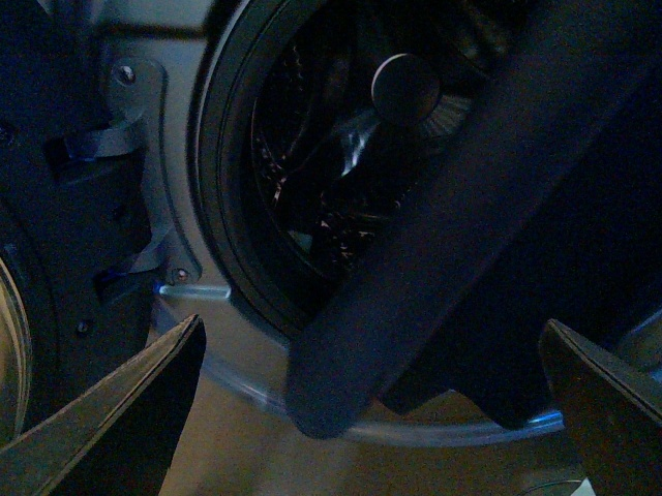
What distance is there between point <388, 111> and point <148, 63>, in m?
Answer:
Approximately 0.494 metres
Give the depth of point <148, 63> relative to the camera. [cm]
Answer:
Approximately 23.2 centimetres
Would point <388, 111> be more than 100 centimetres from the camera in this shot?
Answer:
No
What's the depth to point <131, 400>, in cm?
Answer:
Approximately 6.9 centimetres
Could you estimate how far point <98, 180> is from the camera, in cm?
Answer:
Approximately 22.9 centimetres
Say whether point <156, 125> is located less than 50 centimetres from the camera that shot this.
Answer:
Yes
